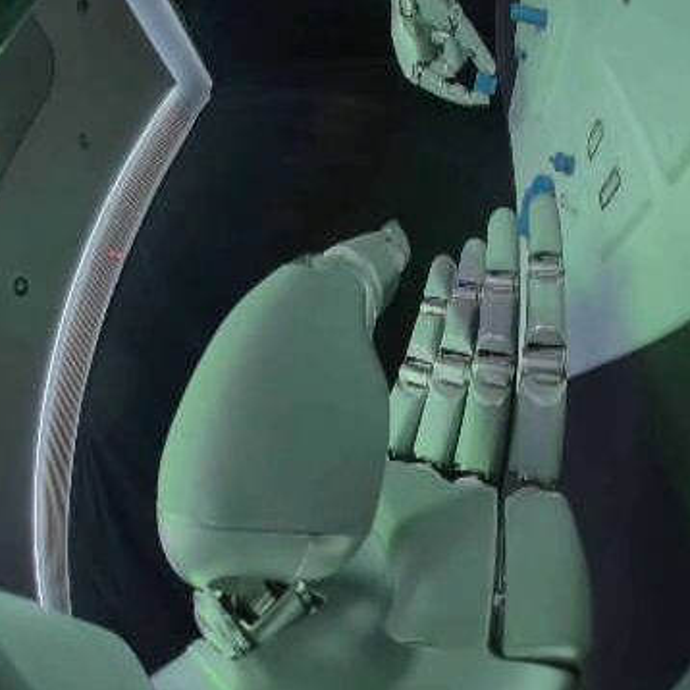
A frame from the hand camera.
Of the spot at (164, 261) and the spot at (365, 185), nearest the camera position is the spot at (365, 185).
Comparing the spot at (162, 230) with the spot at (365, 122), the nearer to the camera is the spot at (365, 122).
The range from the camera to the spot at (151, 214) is 46.9 inches.
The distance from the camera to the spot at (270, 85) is 44.2 inches.
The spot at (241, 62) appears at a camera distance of 46.6 inches.
